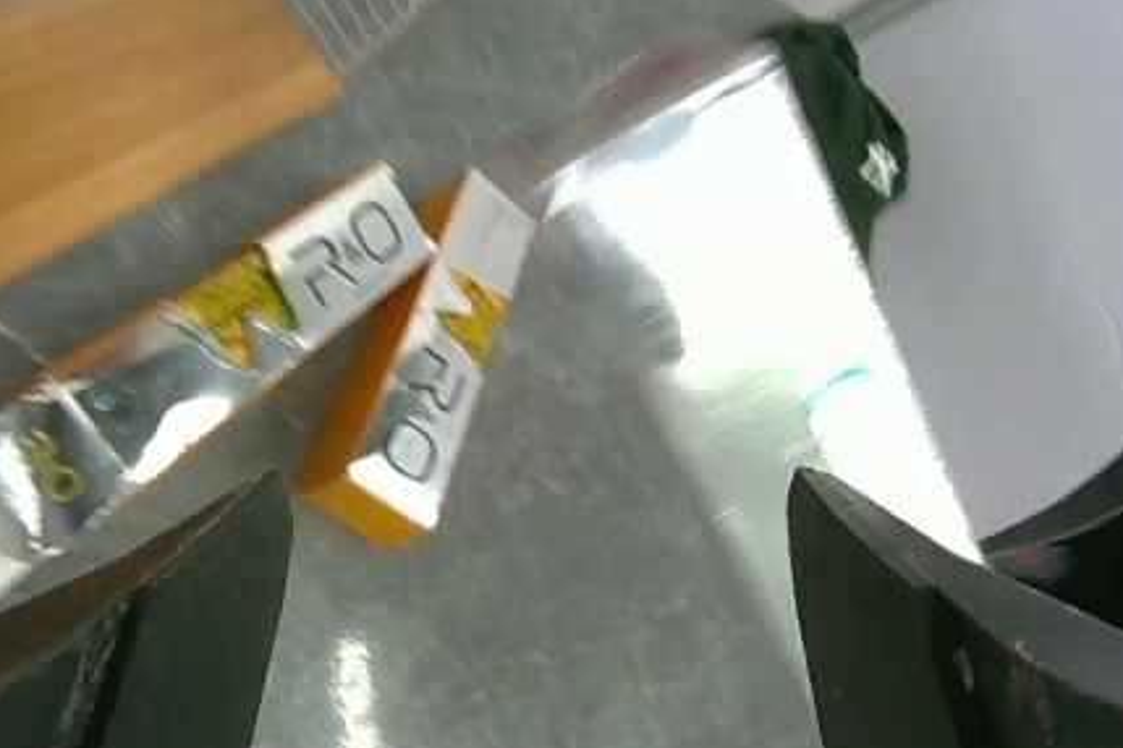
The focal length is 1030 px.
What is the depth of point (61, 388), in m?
0.34
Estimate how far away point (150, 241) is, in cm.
42.3
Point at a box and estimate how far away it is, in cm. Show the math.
Pixel: (391, 435)
Opposite edges: (368, 331), (480, 381)
Span in pixels = sqrt((480 - 368)^2 + (381 - 331)^2) = 123 px
Actual span ≈ 5.6 cm
Depth = focal length * actual span / span in pixels = 1030 * 5.6 / 123 = 46.9 cm
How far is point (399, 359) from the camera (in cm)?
44.6
